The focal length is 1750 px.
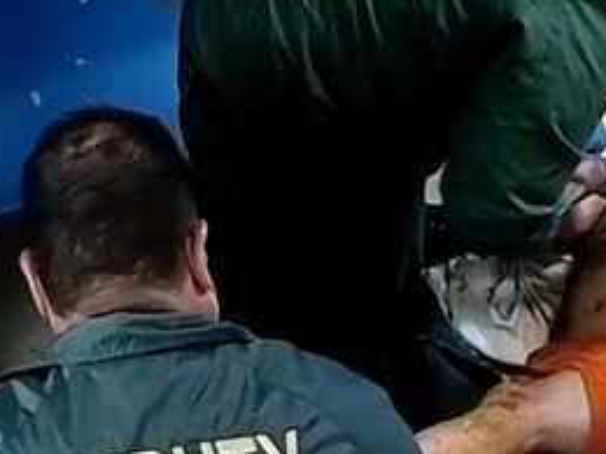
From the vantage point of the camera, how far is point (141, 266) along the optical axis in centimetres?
158

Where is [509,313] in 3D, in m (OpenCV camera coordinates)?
(0.27, 0.11, 2.26)

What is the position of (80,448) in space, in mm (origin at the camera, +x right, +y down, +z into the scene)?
(-170, 171, 1394)

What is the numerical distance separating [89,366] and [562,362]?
70 centimetres

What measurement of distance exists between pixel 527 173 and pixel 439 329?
48 centimetres

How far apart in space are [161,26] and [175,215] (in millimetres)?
730

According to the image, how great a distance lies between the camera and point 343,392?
146 centimetres

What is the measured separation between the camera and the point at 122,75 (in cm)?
229

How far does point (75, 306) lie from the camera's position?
1.59 metres

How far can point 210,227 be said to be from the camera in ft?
7.15

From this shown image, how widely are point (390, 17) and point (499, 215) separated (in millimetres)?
245

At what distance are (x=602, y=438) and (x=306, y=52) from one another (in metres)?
0.53

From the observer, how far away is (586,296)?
219 cm

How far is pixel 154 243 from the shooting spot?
160 centimetres

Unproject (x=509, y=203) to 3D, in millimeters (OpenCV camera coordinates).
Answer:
(219, -25, 1861)

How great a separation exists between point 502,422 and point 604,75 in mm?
378

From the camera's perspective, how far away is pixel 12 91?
2.24 metres

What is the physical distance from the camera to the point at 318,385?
1.46m
